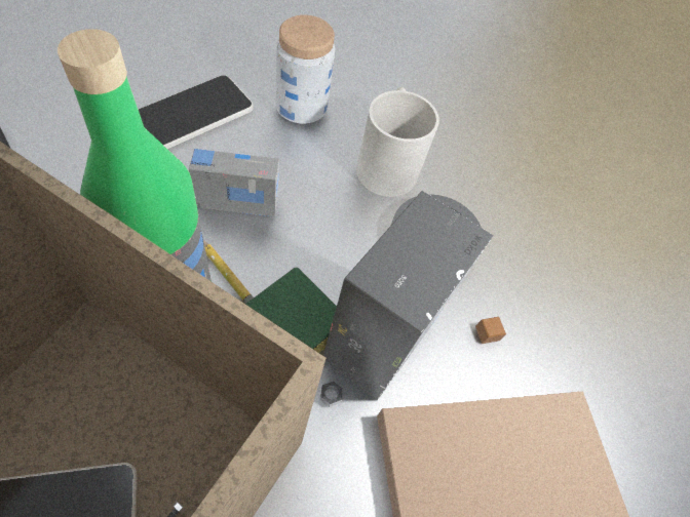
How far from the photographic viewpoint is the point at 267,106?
0.671m

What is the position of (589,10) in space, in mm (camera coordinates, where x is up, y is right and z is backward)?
(407, 400, -873)

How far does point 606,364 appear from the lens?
543 mm

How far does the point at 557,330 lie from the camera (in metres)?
0.555

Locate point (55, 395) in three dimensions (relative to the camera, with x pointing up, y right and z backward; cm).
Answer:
(-12.3, -25.9, -45.0)

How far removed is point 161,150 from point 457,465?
34.5 centimetres

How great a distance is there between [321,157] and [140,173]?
0.344m

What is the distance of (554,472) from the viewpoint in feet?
1.487

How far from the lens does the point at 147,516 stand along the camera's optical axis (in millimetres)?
413

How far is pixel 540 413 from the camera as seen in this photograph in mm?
478

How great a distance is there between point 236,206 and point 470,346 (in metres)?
0.290

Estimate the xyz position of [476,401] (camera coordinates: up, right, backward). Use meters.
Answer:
(-0.129, 0.119, -0.476)

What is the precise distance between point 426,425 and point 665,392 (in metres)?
0.260

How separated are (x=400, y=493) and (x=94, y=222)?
1.036 feet

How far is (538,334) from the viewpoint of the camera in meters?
0.550

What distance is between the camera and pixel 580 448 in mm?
467

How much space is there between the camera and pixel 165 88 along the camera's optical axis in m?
0.664
